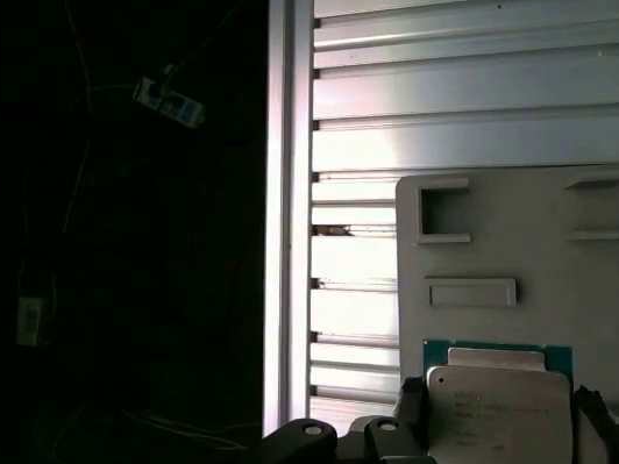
Between pixel 605,122 and the cpu at 500,434, what's closest to the camera?
1. pixel 605,122
2. the cpu at 500,434
2
Please compute the straight-line distance between the cpu at 500,434 and pixel 398,279.
1. 0.10 m
2. 0.16 m
3. 0.06 m
2
How far is pixel 221,156 beyond pixel 398,279 as seen from the camera?
1. 1.88 m
2. 4.12 m
3. 0.86 m
3
Give the depth of pixel 247,218 relative to the camera.
1. 12.16 m
2. 5.53 m
3. 1.14 m
4. 2.52 m
3
